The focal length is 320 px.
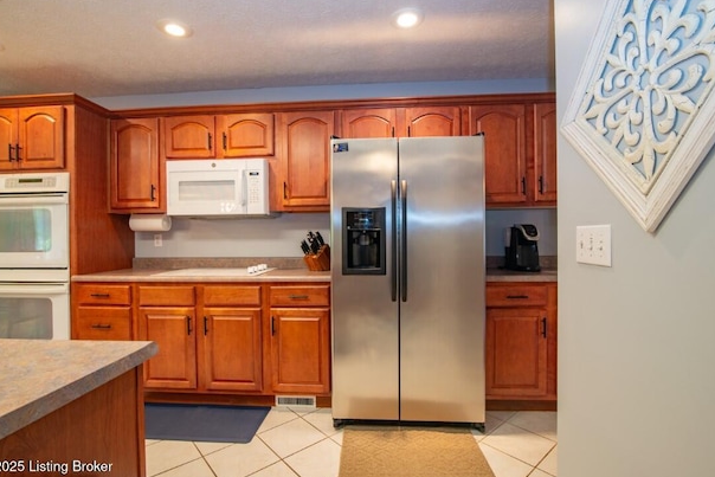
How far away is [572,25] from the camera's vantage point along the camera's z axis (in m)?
1.05

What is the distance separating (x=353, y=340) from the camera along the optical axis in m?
2.04

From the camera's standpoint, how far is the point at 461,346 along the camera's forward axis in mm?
2005

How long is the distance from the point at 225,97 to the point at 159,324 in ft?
6.39

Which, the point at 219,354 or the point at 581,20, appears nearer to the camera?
the point at 581,20

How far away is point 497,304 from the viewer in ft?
7.20

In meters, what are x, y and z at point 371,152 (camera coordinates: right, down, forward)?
(0.09, -0.54, 2.02)

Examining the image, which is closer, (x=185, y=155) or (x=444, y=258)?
(x=444, y=258)

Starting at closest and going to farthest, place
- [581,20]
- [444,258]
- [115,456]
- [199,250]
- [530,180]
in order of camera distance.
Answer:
[115,456]
[581,20]
[444,258]
[530,180]
[199,250]

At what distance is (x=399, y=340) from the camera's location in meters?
2.02

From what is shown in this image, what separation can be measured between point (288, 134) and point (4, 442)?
2.30 metres

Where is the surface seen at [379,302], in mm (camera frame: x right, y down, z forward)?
(138, 402, 2030)

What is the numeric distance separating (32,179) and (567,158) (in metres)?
3.30

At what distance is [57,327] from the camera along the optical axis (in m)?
2.33

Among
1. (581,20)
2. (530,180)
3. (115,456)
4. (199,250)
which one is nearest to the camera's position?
(115,456)

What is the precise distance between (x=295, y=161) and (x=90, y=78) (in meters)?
1.79

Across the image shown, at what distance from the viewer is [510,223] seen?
8.82 feet

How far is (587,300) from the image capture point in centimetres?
101

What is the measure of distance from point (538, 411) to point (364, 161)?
211cm

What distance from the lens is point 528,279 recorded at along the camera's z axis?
2183 mm

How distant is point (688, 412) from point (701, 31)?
2.61ft

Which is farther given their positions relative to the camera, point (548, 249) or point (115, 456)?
point (548, 249)

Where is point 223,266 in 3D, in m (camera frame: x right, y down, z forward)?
(-1.18, 0.25, 2.84)
